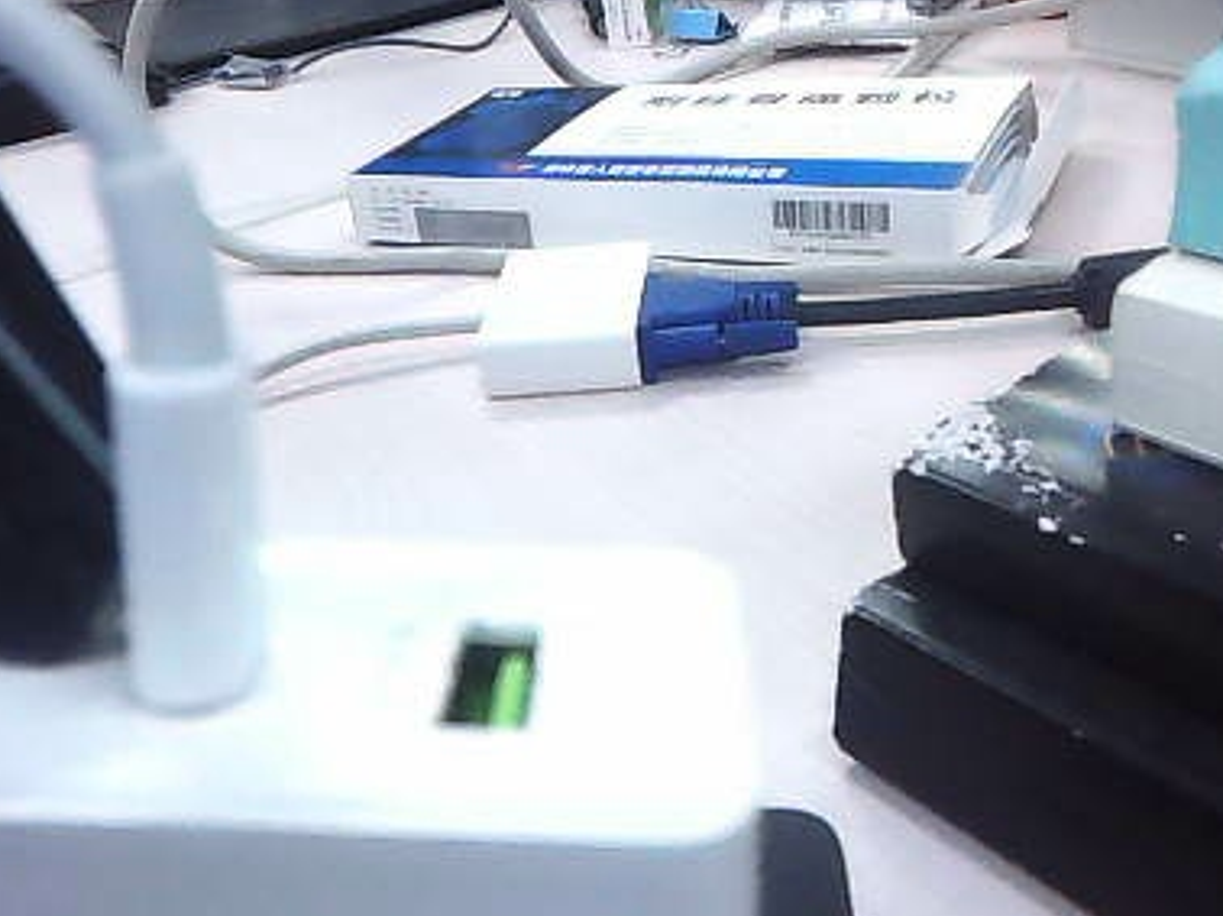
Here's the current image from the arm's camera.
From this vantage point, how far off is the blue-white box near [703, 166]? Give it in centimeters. 41.6 centimeters.
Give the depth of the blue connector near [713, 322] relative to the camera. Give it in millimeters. 349 millimeters.
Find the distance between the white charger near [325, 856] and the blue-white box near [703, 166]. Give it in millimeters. 369 millimeters.
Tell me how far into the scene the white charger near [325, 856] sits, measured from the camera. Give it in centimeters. 6.7 centimeters.
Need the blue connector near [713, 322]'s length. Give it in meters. 0.037 meters.
